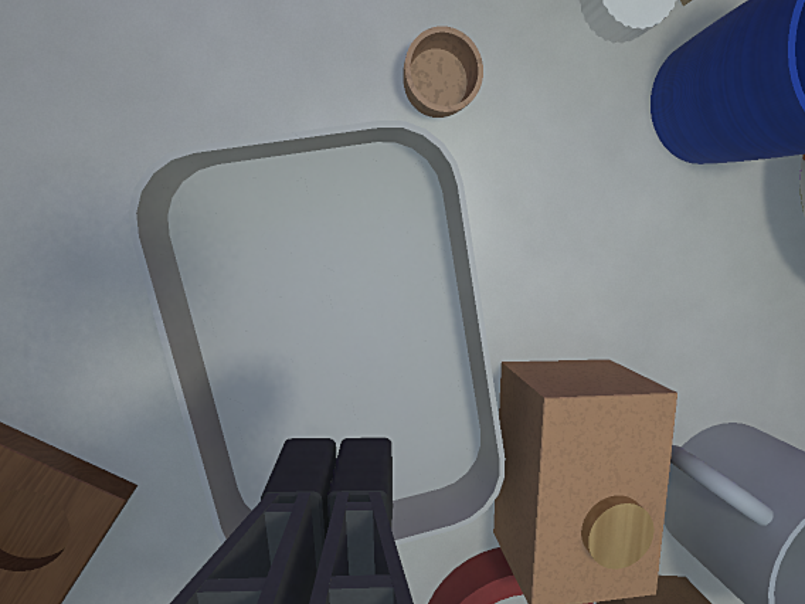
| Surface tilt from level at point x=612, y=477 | 0 deg |
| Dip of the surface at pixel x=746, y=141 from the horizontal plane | 88 deg |
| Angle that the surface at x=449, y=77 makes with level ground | 0 deg |
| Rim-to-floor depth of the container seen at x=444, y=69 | 1.7 cm |
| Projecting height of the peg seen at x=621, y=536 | 0.7 cm |
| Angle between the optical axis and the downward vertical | 10 deg |
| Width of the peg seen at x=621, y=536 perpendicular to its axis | 3.2 cm |
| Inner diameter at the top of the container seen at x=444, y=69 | 3.1 cm |
